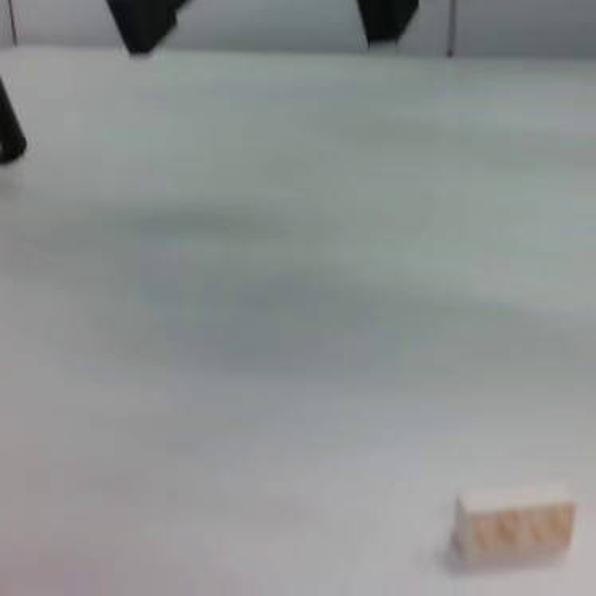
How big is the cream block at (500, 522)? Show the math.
Physical size ~ 3.2 cm
Edges: (456, 527), (574, 516)
Size in pixels = sqrt((574 - 456)**2 + (527 - 516)**2) = 119 px
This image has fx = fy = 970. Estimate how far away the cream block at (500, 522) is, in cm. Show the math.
Depth = focal length * physical size / size in pixels = 970 * 3.2 / 119 = 26.1 cm
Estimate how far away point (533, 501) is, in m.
0.269
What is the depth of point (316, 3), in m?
0.843
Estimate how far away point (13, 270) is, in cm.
44.3
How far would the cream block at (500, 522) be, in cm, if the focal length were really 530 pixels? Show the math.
Depth = focal length * physical size / size in pixels = 530 * 3.2 / 119 = 14.3 cm
